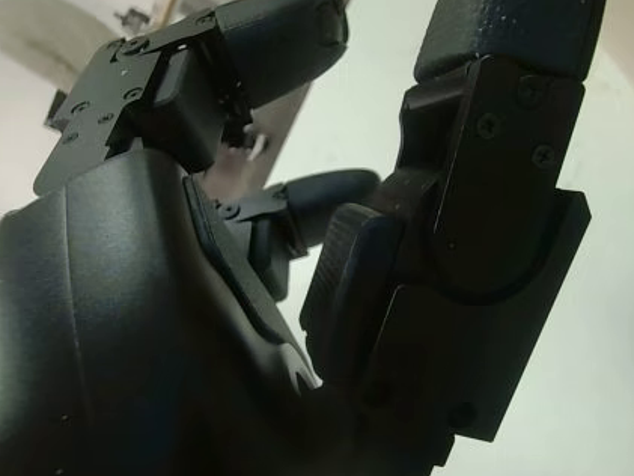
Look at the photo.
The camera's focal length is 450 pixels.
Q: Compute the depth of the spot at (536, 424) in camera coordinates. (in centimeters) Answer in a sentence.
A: From where the picture was taken, the spot at (536, 424) is about 17.1 centimeters away.
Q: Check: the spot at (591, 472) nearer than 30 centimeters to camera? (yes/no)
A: Yes.
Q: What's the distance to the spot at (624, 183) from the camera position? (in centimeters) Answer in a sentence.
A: The spot at (624, 183) sits 17.9 centimeters from the camera.
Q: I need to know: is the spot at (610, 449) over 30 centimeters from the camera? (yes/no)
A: No.
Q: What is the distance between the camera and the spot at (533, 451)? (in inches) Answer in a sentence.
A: From the lens, the spot at (533, 451) is about 6.6 inches away.
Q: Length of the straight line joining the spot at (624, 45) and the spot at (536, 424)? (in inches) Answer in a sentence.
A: The distance of the spot at (624, 45) from the spot at (536, 424) is about 5.4 inches.
